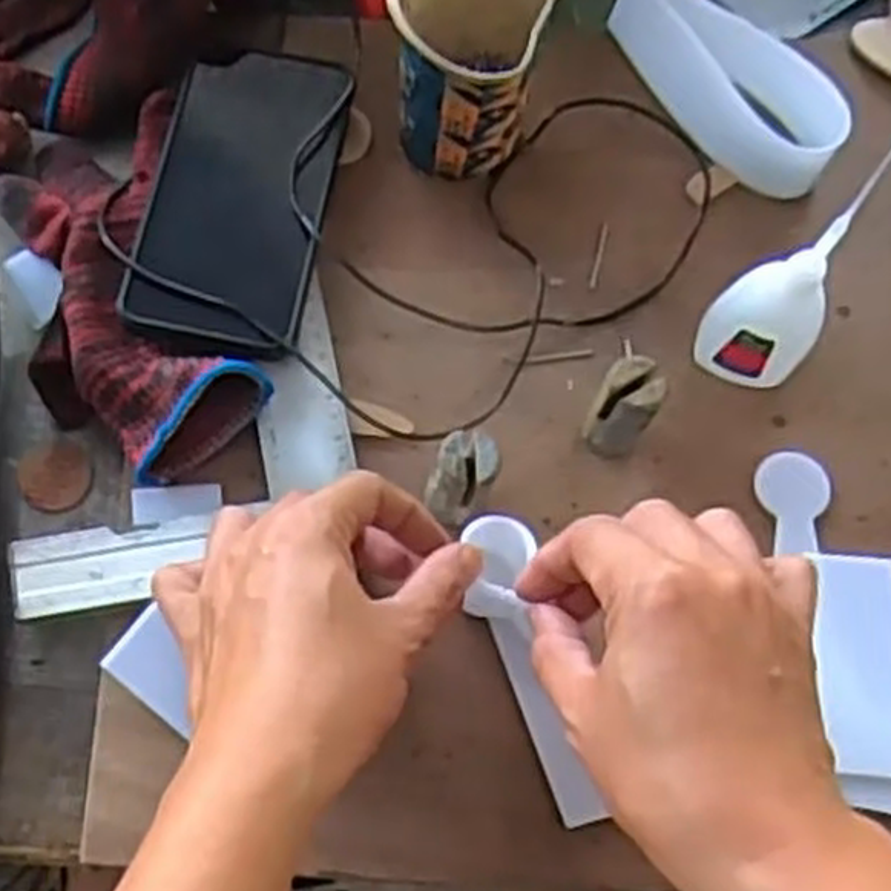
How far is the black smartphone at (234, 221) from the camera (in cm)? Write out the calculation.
Opposite edges: (265, 53), (198, 340)
Actual size parallel to the image plane ≈ 13.6 cm
Size in pixels = √((265 − 198)² + (340 − 53)²) = 295 px
Focal length ≈ 1190 px
Distance from the camera = focal length × actual size ÷ size in pixels = 1190 × 13.6 ÷ 295 = 54.9 cm
